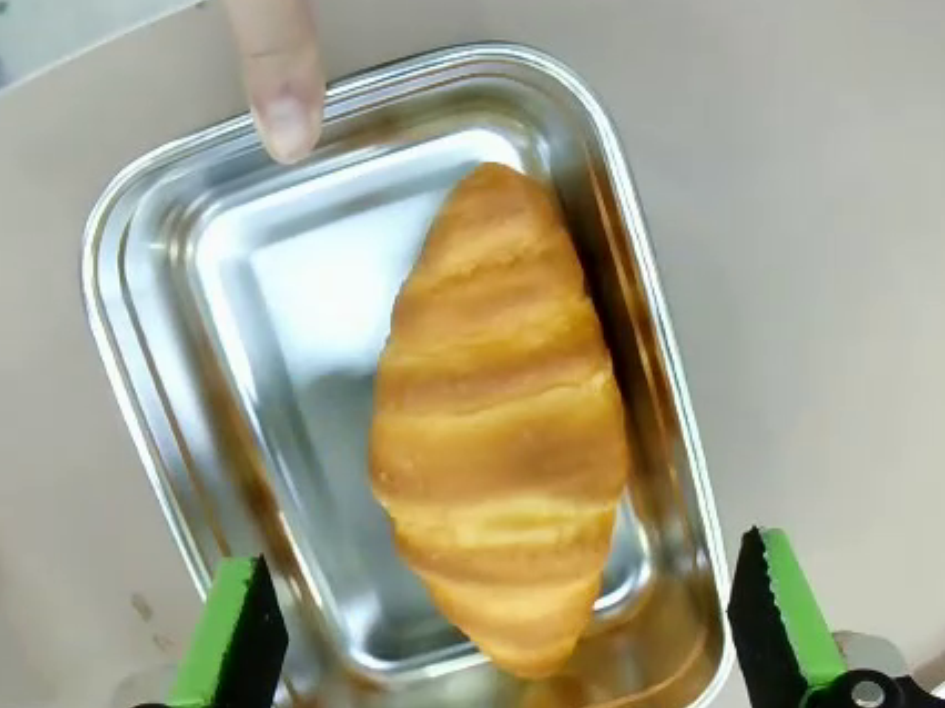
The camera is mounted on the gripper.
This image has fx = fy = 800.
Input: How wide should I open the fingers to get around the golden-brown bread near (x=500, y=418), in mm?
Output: 67mm.
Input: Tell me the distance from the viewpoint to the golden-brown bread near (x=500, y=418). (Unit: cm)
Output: 19.3cm.
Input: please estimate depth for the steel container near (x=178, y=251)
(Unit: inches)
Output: 8.4in.
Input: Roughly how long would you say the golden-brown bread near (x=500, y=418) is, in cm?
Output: 11.6cm.
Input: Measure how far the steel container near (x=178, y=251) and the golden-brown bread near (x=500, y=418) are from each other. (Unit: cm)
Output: 9.9cm.
